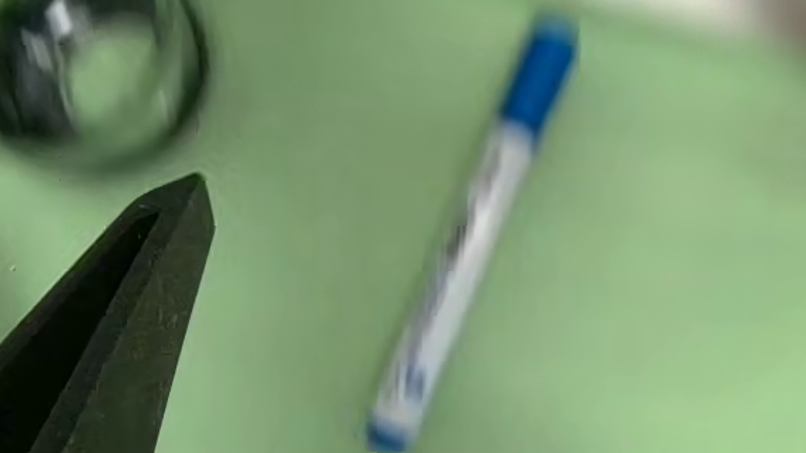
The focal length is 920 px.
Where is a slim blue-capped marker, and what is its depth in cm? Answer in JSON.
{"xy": [467, 239], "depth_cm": 29.6}
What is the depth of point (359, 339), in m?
0.309
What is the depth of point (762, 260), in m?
0.305
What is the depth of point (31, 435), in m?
0.090
